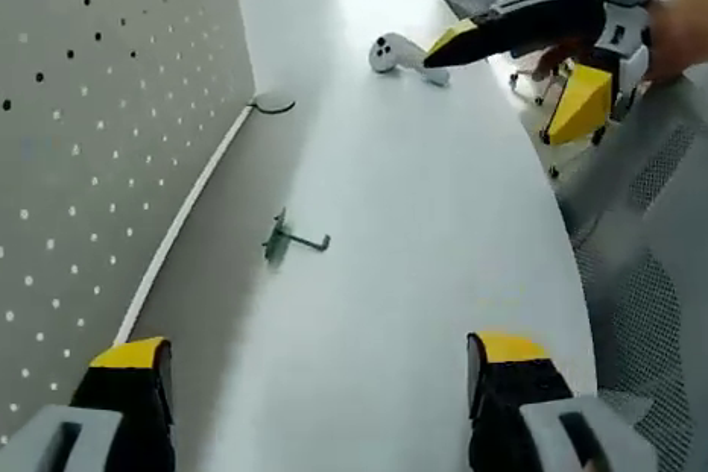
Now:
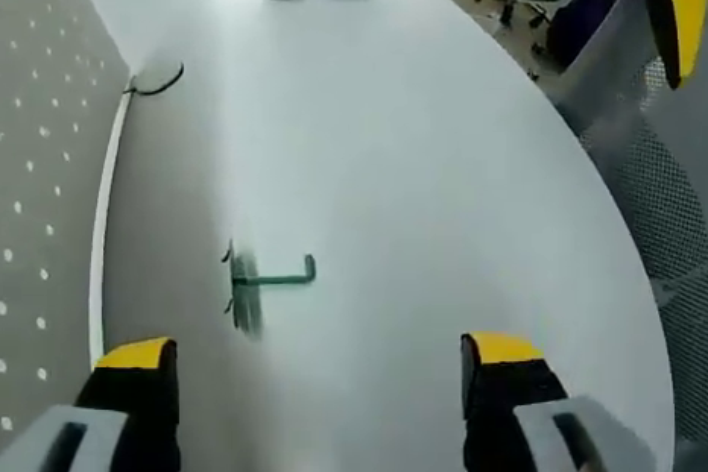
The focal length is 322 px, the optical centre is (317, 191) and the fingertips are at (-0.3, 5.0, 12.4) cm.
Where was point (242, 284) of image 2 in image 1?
[279, 235]
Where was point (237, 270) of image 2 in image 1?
[280, 227]
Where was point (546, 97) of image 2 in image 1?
[552, 194]
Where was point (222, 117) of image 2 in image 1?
[311, 144]
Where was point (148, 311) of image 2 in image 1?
[205, 250]
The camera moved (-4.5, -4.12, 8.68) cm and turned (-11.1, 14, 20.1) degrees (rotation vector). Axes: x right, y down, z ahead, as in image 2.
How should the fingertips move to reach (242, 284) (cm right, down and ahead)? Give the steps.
In image 1: (279, 235)
Lens distortion: small
With the camera's turn undone = (279, 235) rotated by (11.1, -14, -20.1) degrees = (205, 199)
Disparity in y = 199 - 284 = -85 px
Pixels from centre = 199 - 191 = 8 px
Depth = (focal length * move down - pixels from centre * move ahead) / disparity = (322 * (-4.12) - 8 * 8.68) / (-85) = (-1326.64 - 69.44) / (-85) = -1396.08 / (-85) = 16.4 cm
Right of the camera: about -4.0 cm
Down from the camera: about 5.0 cm
From the fingertips = (right, down, depth) - fingertips = (-4.0, 5.0, 16.4) - (-0.3, 5.0, 12.4) = (-3.7, 0.0, 4.0) cm
Would closing now pinch that exact spot? no
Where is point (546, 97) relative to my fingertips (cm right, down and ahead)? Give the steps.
In image 1: (552, 194)
Lens distortion: large, but it mostly cancels out here
With the camera's turn undone = (552, 194) rotated by (11.1, -14, -20.1) degrees = (433, 74)
Disparity in x = 433 - 546 = -113 px
Pixels from centre = 433 - 317 = 116 px
Depth = (focal length * move right - pixels from centre * move ahead) / disparity = (322 * (-4.5) - 116 * 8.68) / (-113) = (-1449 - 1006.88) / (-113) = -2455.88 / (-113) = 21.7 cm
Right of the camera: about 19.7 cm
Down from the camera: about -8.1 cm
From the fingertips = (right, down, depth) - fingertips = (19.7, -8.1, 21.7) - (-0.3, 5.0, 12.4) = (20.0, -13.1, 9.3) cm
Would closing now pinch that exact spot? no
